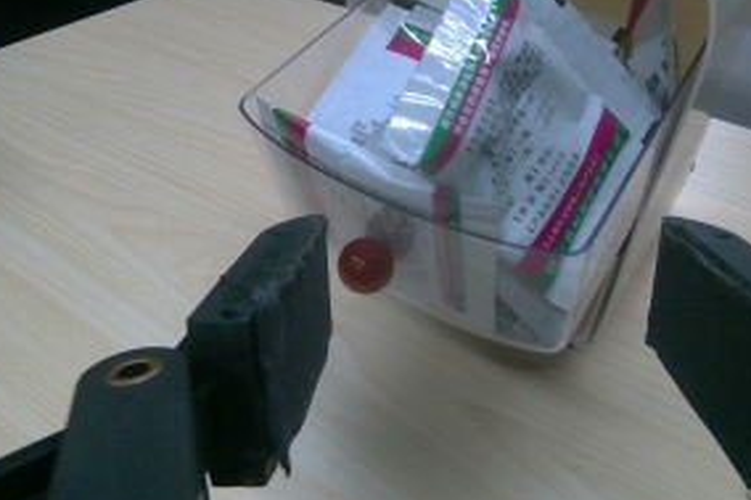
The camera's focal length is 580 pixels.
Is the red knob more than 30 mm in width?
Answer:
no
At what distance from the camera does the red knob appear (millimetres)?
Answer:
169 mm
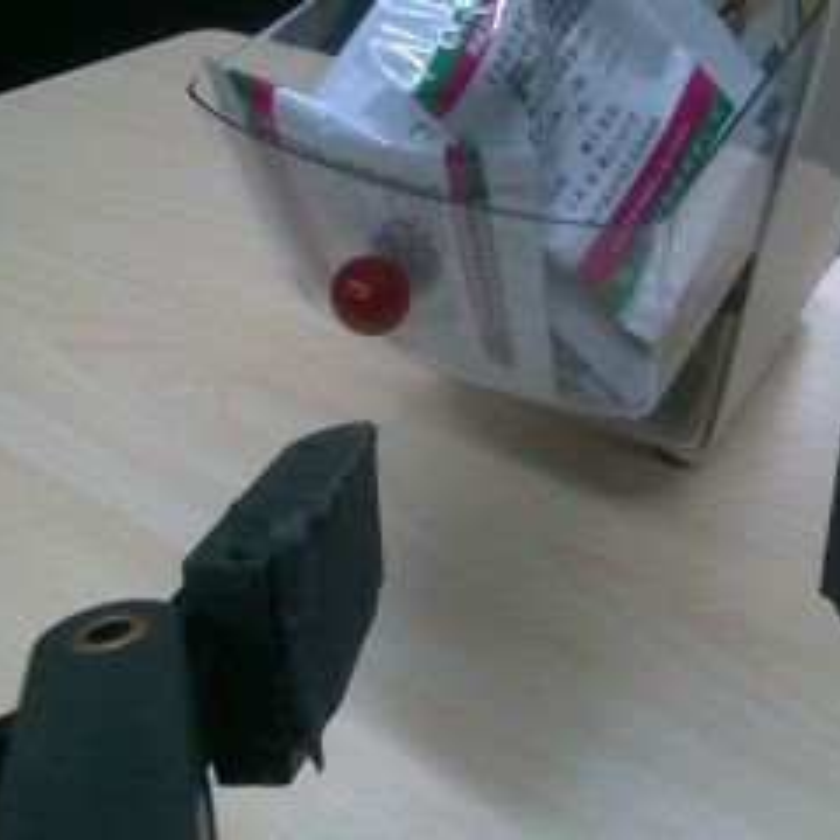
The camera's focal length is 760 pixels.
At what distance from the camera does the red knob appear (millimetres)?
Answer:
160 mm
